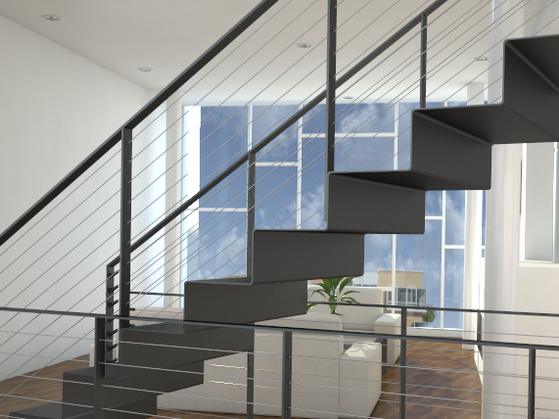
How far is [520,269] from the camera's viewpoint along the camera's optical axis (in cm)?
453

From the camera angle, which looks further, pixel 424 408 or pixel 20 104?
pixel 20 104

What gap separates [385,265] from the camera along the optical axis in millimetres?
9079

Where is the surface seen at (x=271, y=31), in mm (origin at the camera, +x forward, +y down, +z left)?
(6076, -1228, 56)

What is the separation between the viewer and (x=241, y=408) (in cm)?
472

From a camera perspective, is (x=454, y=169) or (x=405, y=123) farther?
(x=405, y=123)

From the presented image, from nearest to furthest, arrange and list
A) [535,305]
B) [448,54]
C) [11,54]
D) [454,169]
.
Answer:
1. [454,169]
2. [535,305]
3. [11,54]
4. [448,54]

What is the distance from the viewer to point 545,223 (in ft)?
21.0

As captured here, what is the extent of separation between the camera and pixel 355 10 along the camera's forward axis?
5502 mm

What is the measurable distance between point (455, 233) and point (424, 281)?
23.0 inches

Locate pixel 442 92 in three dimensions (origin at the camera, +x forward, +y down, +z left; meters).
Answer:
(8.48, -1.12, -1.57)

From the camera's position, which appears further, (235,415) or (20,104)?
(20,104)

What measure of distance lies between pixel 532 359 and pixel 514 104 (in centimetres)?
70

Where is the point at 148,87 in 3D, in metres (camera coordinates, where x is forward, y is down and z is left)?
(8.34, -1.17, 1.26)

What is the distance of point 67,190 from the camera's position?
21.8 feet

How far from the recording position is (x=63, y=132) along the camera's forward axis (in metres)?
6.59

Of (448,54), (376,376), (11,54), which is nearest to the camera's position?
(376,376)

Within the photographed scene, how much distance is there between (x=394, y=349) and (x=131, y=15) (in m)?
3.16

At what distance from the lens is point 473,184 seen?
9.88ft

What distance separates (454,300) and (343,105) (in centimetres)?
233

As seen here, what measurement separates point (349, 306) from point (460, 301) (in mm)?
2065

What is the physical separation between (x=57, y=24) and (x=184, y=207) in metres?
2.70

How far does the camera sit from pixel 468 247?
311 inches
